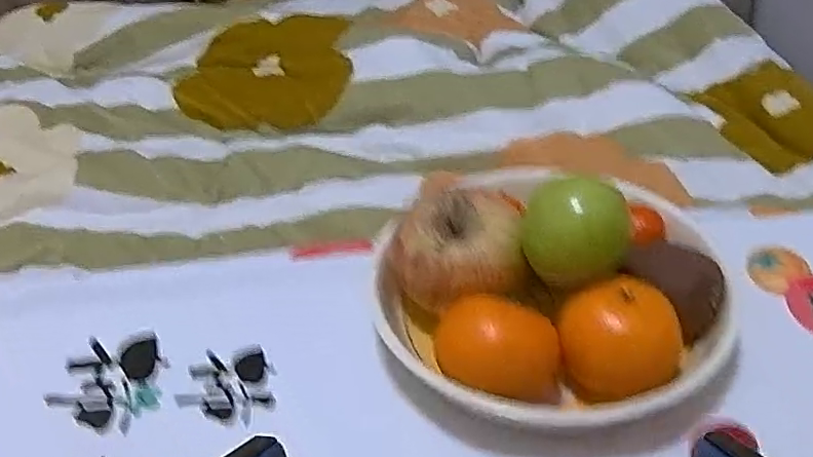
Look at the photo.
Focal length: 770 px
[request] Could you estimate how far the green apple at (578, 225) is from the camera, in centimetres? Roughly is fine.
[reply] Looks like 36 centimetres.
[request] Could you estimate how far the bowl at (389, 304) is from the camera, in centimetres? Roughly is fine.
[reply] Looks like 40 centimetres.
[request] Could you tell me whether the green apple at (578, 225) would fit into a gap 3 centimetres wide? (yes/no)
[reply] No.
